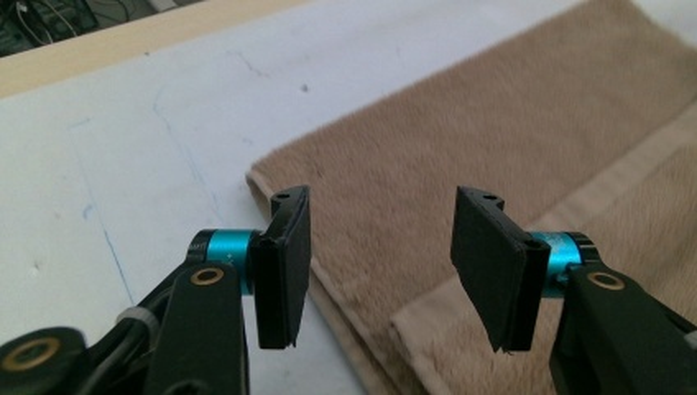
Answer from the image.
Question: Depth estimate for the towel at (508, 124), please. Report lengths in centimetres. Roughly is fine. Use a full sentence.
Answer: From the viewpoint of this photo, the towel at (508, 124) is 23 centimetres away.

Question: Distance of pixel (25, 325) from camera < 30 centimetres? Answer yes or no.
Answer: yes

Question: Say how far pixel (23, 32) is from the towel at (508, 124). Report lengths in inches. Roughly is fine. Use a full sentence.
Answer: As the crow flies, pixel (23, 32) to the towel at (508, 124) is 63 inches.

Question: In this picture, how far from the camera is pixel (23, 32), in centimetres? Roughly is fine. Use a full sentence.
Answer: Seen from the camera, pixel (23, 32) lies at a depth of 119 centimetres.

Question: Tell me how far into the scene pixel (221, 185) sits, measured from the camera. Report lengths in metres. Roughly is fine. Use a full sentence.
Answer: The range from the camera to pixel (221, 185) is 0.20 metres.

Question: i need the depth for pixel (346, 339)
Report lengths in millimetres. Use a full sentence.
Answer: The camera sees pixel (346, 339) at a depth of 161 millimetres.

